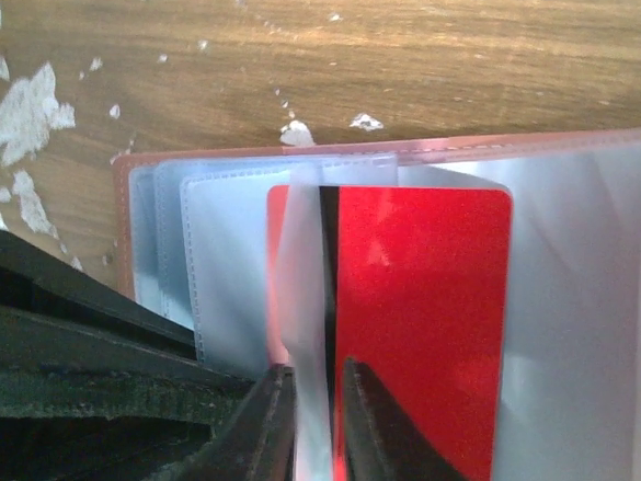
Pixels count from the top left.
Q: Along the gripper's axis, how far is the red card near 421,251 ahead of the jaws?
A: 0.3 inches
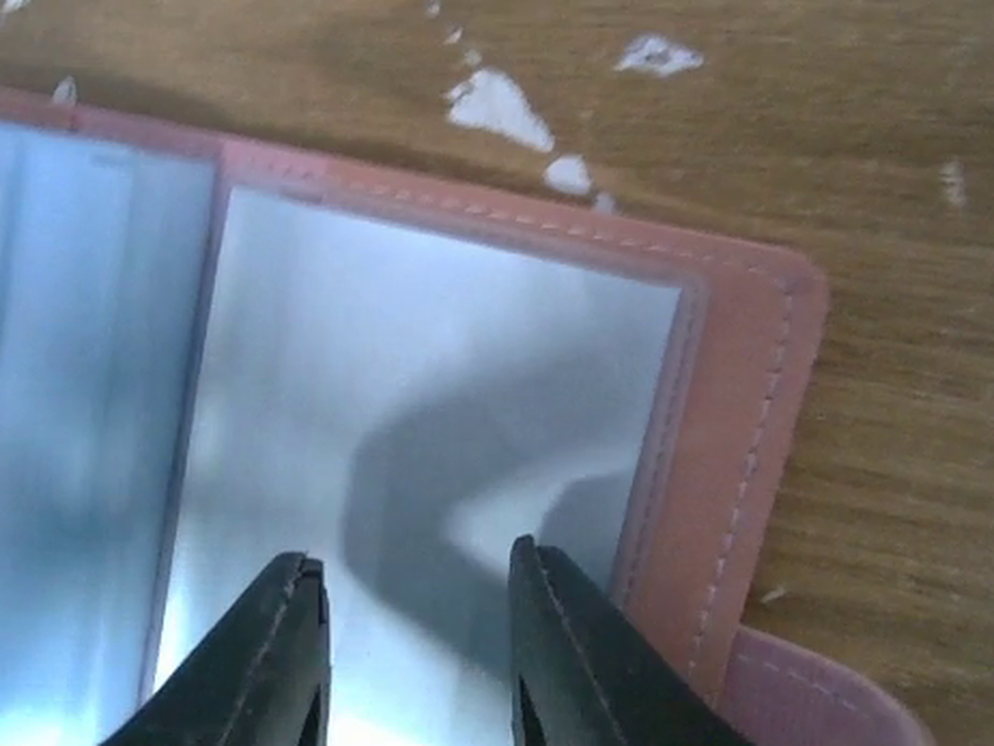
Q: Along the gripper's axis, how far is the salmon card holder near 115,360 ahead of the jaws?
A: 1.0 inches
